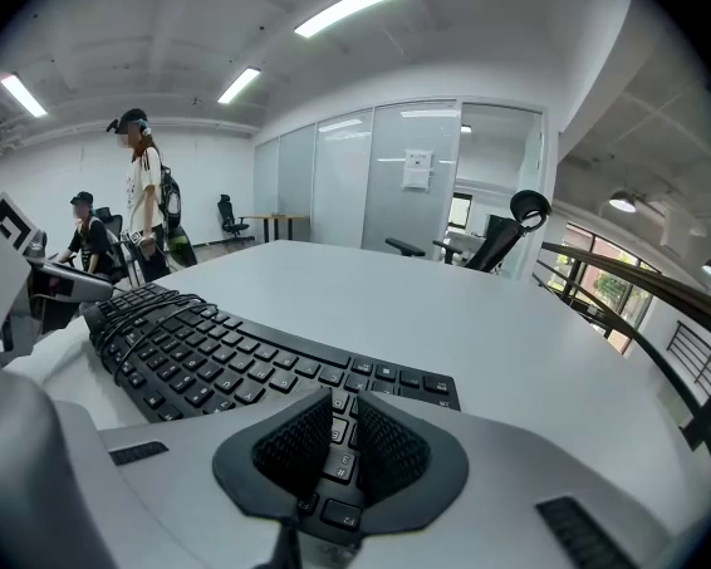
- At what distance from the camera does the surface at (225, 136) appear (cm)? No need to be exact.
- 313 cm
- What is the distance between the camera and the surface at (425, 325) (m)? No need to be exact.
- 0.25 m
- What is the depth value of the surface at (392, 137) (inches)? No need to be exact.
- 85 in
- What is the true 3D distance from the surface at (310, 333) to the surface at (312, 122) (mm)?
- 3849 mm
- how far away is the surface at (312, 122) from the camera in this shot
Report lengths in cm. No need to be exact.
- 269 cm
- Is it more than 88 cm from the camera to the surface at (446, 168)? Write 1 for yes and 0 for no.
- 1
